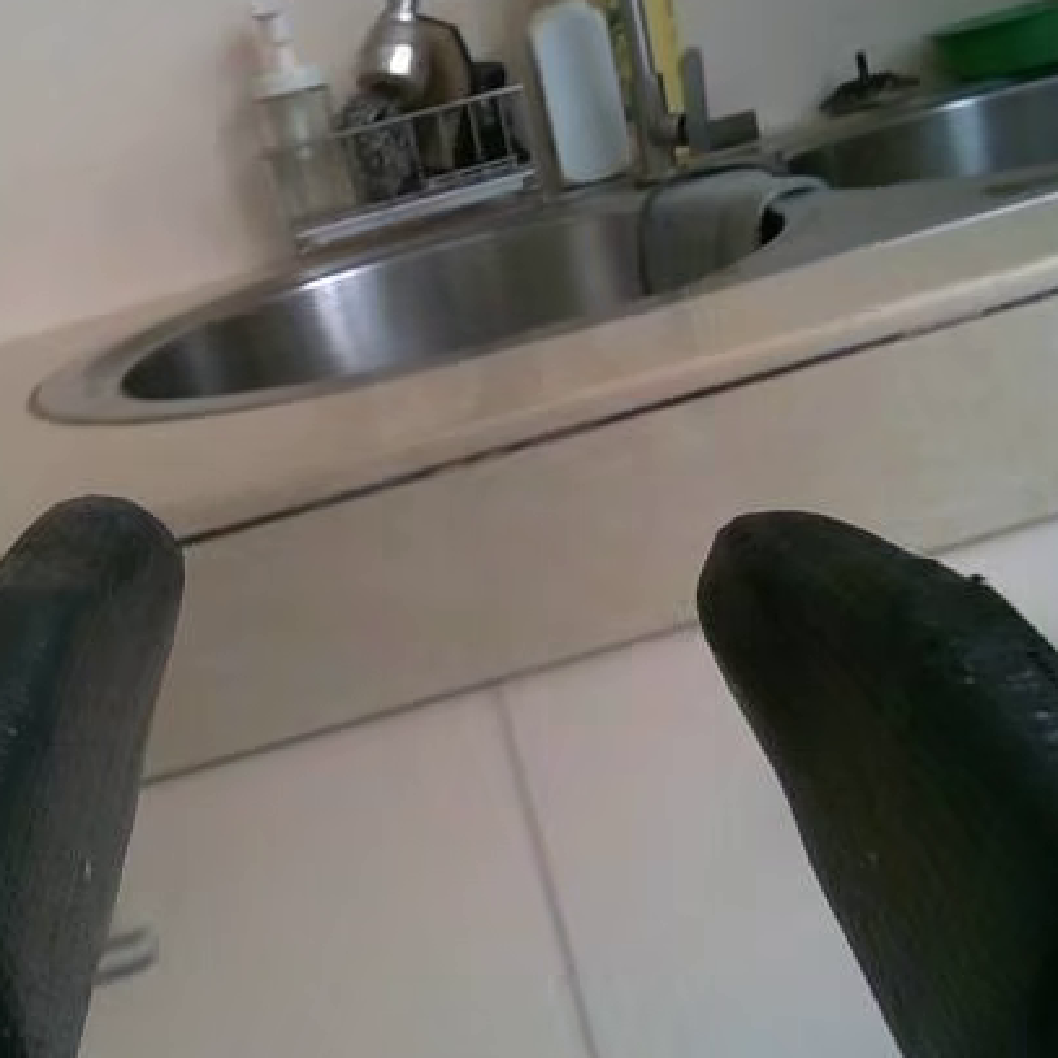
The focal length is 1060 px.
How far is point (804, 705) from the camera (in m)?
0.085
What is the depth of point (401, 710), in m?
0.314
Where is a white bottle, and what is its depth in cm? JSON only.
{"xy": [570, 45], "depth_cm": 77.6}
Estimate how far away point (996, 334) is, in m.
0.294
